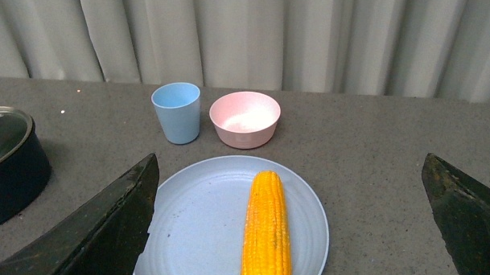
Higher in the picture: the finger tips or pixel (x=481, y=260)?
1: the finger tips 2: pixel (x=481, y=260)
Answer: 1: the finger tips
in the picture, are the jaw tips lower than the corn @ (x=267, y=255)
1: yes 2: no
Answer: 2: no
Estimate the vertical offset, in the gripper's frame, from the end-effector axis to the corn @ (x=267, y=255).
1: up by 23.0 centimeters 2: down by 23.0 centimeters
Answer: 2: down by 23.0 centimeters
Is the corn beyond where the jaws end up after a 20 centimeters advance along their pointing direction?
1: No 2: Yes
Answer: 1: No
